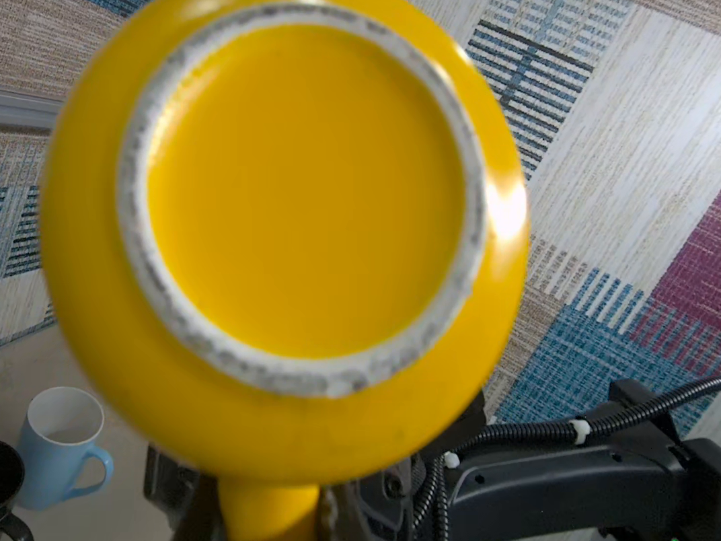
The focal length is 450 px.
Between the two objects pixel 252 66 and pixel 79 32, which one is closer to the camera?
pixel 252 66

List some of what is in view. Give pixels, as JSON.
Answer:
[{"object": "pale mug", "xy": [62, 444]}]

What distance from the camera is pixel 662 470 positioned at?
324 millimetres

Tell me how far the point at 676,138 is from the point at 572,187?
0.13 m

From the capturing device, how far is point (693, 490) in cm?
32.9

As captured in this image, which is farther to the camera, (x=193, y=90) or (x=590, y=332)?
(x=590, y=332)

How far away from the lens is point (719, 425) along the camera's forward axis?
74.4cm

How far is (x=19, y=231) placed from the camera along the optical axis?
0.58 meters

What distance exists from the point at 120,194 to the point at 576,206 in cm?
72.8

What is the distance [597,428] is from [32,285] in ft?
2.49

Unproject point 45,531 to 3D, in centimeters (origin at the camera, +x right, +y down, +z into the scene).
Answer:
(-34.7, 26.8, 47.9)

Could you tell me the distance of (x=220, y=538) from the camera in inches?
3.11

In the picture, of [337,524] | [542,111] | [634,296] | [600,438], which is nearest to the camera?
[337,524]

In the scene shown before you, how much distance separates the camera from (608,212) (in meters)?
0.69

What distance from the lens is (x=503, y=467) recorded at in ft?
0.98

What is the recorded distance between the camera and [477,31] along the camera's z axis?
65.4 cm

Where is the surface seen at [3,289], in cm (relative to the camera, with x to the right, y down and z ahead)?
(-53.8, 2.9, 60.8)

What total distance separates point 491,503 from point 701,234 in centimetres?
56.9
